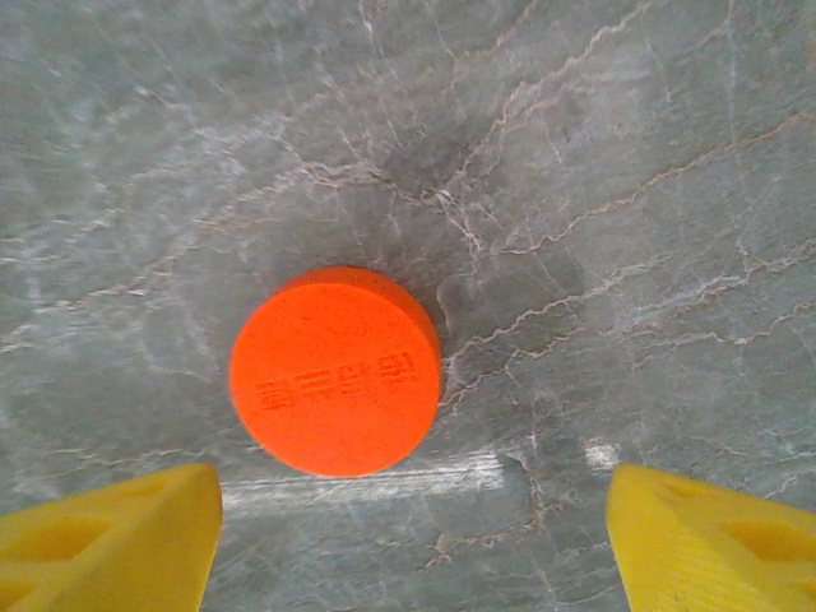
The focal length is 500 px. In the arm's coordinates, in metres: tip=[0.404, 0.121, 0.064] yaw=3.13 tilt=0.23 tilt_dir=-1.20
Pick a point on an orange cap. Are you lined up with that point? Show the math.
Orange cap: pixel (335, 369)
Going straight down, the gripper lands at: (424, 424)
Offset right in the picture: about -0.021 m
Offset up in the picture: about 0.014 m
Picture right, in the arm's axes = (cos(yaw), sin(yaw)) = (cos(3.13), sin(3.13)) = (-1.000, 0.012)
Picture up, in the arm's axes = (-sin(yaw), cos(yaw)) = (-0.012, -1.000)
Move = offset right * picture right + offset up * picture up = -0.021 * (-1.000, 0.012) + 0.014 * (-0.012, -1.000) = (0.021, -0.014) m
New position = tip + move = (0.404, 0.121) + (0.021, -0.014) = (0.425, 0.107) m
Distance to move = sqrt(0.021^2 + (-0.014)^2) = 0.025 m
Lined up (within 0.02 m)? 0.025 >= 0.02, so no
